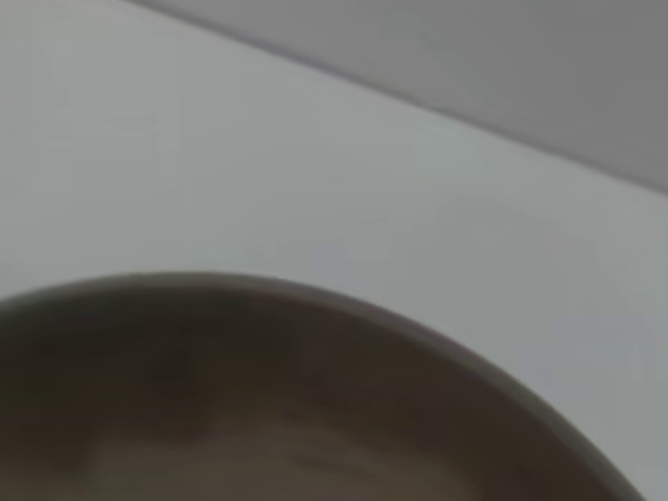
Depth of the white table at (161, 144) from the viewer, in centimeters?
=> 44.7 cm
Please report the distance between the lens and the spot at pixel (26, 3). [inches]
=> 19.8 in
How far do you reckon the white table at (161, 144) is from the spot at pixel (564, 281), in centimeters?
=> 14.7 cm
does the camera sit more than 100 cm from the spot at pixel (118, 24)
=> no
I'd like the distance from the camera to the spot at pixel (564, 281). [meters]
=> 0.394 m
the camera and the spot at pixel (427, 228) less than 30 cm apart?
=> no
